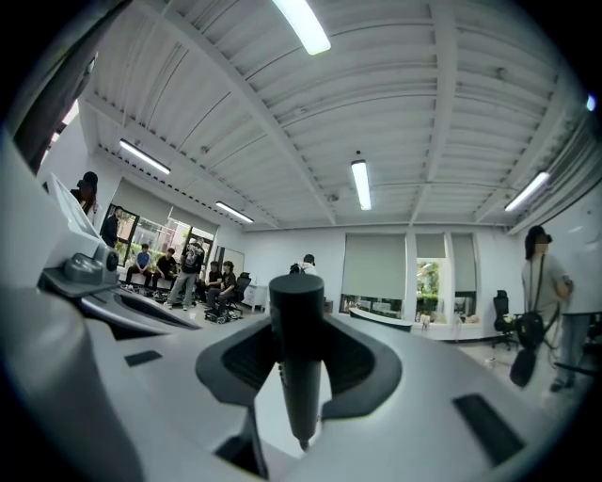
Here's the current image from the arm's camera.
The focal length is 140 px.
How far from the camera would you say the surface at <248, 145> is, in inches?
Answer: 72.3
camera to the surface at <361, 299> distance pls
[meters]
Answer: 3.182
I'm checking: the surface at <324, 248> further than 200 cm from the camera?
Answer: yes
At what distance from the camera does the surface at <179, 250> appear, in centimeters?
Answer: 364.9
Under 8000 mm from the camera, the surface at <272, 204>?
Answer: yes
